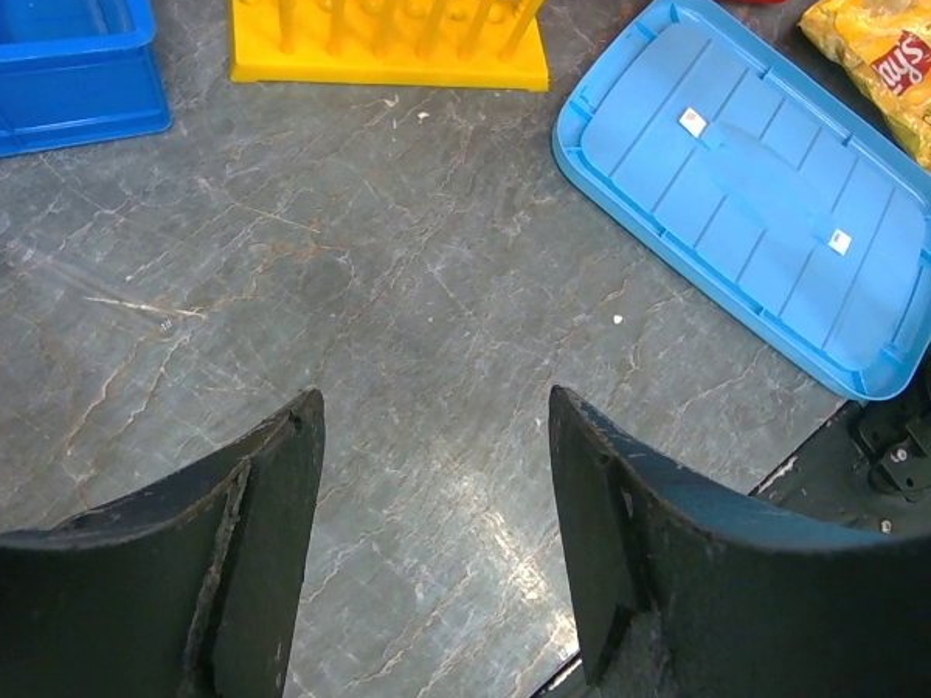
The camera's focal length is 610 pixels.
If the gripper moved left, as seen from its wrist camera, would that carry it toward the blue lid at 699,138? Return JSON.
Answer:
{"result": "no"}
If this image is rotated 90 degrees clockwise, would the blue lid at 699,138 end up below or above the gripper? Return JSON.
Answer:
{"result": "below"}
